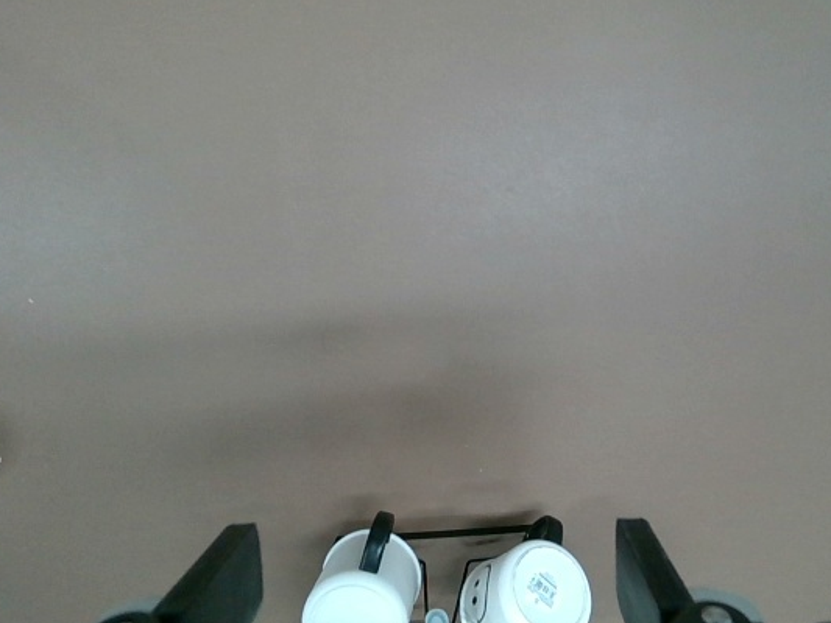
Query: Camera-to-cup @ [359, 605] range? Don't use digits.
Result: nineteen inches
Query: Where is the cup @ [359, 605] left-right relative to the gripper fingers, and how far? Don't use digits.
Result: three inches to the left
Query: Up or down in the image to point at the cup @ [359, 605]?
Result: down
